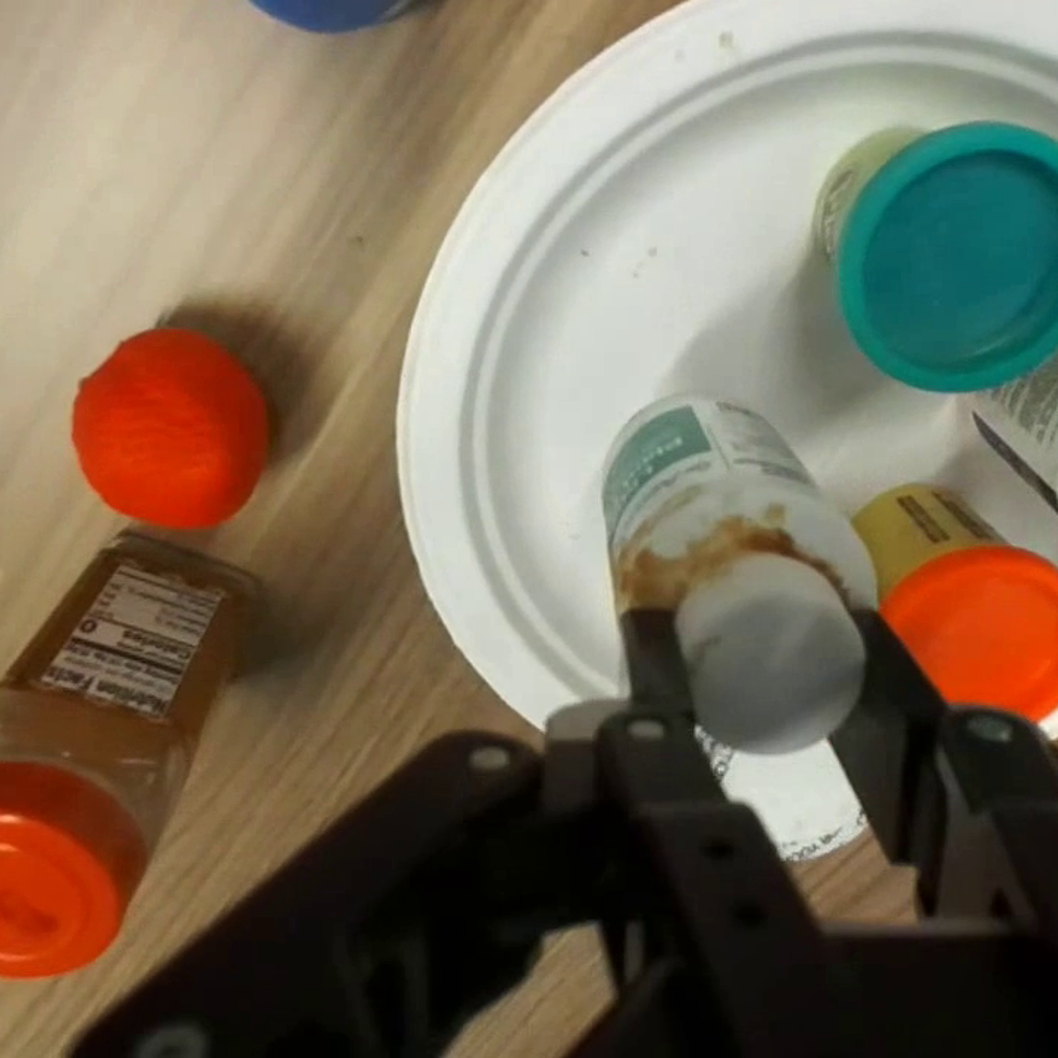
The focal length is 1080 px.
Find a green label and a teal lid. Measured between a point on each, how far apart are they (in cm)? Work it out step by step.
Green label: at (664, 443), depth ≈ 19.7 cm
Teal lid: at (977, 229), depth ≈ 20.5 cm
Offset across the image ≈ 7.3 cm
Depth offset = 20.5 − 19.7 = 0.8 cm
Straight-line distance = √(offset across the image² + depth offset²) = √(7.3² + 0.8²) = 7.3 cm
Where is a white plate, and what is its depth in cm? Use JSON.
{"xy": [625, 284], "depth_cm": 26.1}
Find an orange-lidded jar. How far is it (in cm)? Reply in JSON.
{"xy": [31, 839], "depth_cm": 19.8}
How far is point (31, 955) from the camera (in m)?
0.211
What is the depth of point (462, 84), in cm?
24.0
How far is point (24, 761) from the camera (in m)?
0.208
